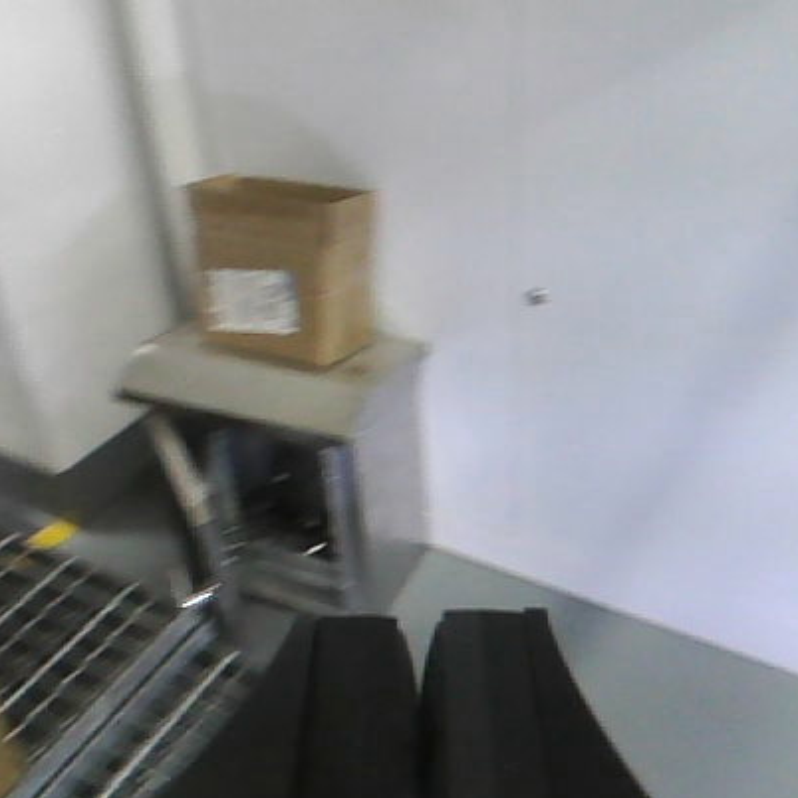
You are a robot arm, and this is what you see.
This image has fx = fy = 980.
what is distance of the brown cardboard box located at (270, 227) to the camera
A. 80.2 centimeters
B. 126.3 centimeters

B.

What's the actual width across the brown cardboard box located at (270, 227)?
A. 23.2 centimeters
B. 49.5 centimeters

A.

